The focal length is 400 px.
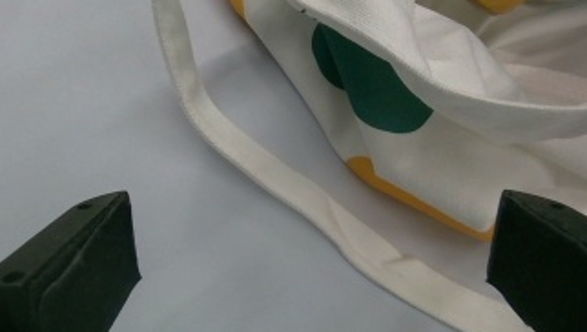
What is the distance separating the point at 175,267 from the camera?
0.595ft

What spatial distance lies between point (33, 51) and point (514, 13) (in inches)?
10.66

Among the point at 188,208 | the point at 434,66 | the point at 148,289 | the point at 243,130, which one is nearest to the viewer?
the point at 434,66

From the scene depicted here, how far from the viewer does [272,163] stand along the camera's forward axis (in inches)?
8.52

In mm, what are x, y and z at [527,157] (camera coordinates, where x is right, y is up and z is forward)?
(109, 4, 190)

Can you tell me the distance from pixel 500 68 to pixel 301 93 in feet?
0.33

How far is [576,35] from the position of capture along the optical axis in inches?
9.30

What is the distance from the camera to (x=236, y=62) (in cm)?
24.2

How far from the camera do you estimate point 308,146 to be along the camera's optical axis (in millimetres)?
230

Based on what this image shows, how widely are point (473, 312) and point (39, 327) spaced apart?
0.687 ft

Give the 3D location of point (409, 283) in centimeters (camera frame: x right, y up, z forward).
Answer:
(6.0, -6.2, 20.8)

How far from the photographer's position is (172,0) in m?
0.18

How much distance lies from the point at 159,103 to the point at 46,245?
0.16m

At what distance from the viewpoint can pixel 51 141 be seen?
18.9 centimetres

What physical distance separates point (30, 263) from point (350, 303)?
0.536 ft

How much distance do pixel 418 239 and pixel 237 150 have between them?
0.368ft

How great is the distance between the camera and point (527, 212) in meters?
0.08

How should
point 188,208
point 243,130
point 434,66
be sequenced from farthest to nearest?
point 243,130 > point 188,208 > point 434,66

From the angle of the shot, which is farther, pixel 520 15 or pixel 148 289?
pixel 520 15

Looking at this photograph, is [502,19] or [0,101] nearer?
[0,101]

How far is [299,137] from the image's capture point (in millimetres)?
231

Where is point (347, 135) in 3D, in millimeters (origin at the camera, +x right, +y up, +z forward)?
(29, 16, 221)

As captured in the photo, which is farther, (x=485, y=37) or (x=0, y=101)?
(x=485, y=37)
